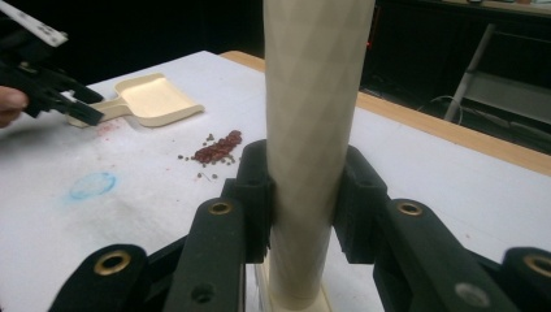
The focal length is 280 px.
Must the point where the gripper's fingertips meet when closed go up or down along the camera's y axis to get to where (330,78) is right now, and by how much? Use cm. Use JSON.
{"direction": "up", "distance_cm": 2.4}

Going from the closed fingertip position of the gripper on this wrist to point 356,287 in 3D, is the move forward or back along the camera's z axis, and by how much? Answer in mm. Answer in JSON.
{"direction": "forward", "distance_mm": 127}

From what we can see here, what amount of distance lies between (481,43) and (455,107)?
0.311 meters

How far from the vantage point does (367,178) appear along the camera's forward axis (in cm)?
7.9

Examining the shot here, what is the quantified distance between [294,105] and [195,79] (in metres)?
0.548

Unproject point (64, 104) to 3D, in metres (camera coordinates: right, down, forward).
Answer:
(-0.274, -0.067, 0.365)

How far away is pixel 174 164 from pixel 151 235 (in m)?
0.111

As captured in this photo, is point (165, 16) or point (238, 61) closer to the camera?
point (238, 61)

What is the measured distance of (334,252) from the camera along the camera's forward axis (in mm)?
266

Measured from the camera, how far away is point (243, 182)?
79 millimetres

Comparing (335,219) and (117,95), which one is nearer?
(335,219)

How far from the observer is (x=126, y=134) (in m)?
0.417

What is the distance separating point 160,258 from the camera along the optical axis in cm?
6.6

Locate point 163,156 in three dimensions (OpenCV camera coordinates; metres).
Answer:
(-0.150, 0.001, 0.379)

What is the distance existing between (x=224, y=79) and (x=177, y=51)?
0.929 meters

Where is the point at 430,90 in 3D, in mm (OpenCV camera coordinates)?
(897, -377, 1618)

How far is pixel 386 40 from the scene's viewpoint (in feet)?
5.846

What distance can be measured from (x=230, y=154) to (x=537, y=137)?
6.255ft

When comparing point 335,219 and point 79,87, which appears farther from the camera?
point 79,87

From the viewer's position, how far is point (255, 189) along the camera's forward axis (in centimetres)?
7.7

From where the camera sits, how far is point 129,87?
0.527m

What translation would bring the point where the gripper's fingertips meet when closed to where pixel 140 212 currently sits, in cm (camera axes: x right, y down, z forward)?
(-15.3, 5.5, 19.0)

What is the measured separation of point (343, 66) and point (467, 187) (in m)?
0.353

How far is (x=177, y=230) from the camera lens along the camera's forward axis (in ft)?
0.933

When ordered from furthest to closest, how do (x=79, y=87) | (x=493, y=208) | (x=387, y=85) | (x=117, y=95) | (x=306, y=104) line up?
(x=387, y=85) > (x=117, y=95) > (x=79, y=87) > (x=493, y=208) > (x=306, y=104)

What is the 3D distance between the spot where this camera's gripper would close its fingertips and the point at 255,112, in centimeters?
37.2

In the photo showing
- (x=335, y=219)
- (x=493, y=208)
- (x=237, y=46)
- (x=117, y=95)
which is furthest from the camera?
(x=237, y=46)
